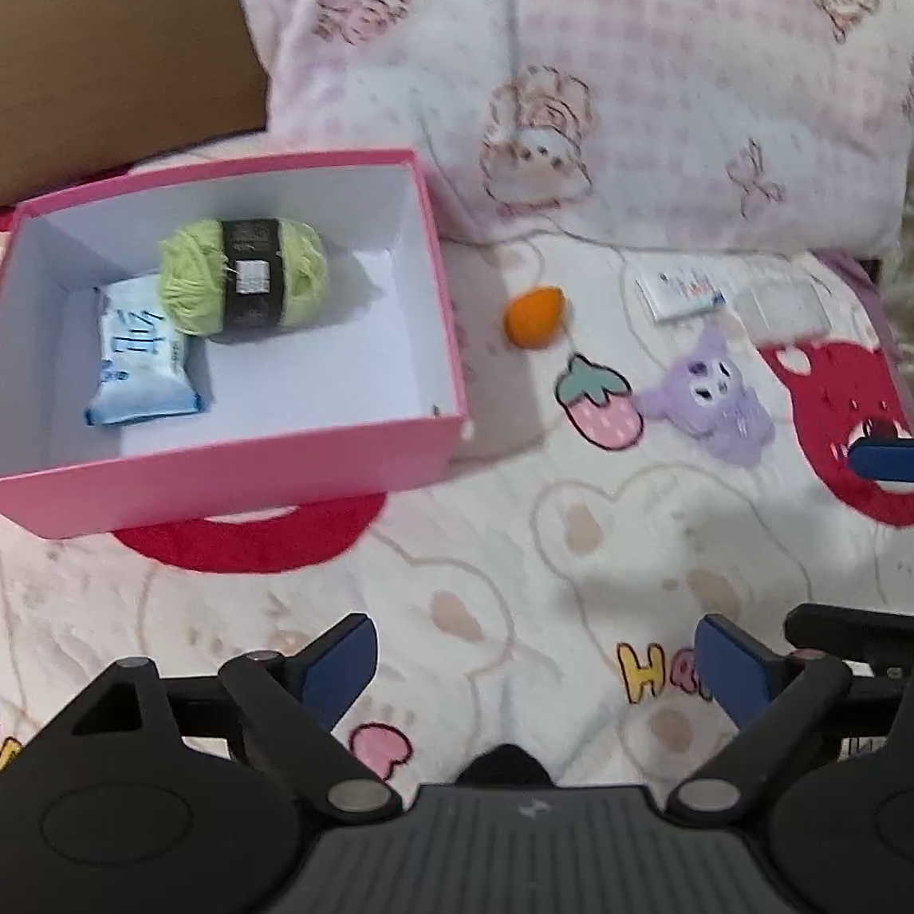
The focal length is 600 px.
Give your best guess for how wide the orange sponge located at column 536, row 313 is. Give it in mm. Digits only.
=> 48
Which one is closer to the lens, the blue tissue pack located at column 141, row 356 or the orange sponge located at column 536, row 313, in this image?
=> blue tissue pack
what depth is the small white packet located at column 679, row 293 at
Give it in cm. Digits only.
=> 48.5
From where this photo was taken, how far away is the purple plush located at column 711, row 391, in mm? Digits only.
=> 440
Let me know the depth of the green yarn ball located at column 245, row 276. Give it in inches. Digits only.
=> 13.0
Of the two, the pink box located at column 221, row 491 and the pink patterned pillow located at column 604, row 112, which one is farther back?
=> pink patterned pillow
